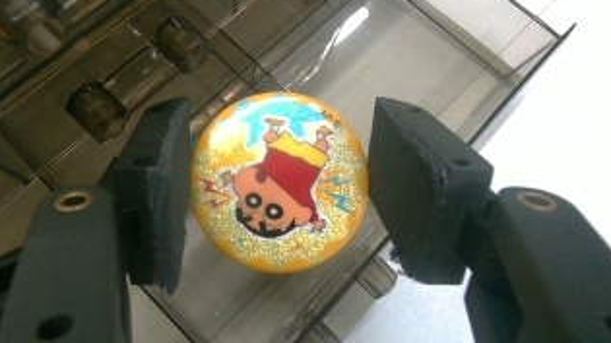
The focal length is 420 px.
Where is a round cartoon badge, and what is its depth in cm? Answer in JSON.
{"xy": [278, 167], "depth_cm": 9.2}
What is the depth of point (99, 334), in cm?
4.7
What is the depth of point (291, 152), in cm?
9.2
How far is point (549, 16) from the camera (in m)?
0.168
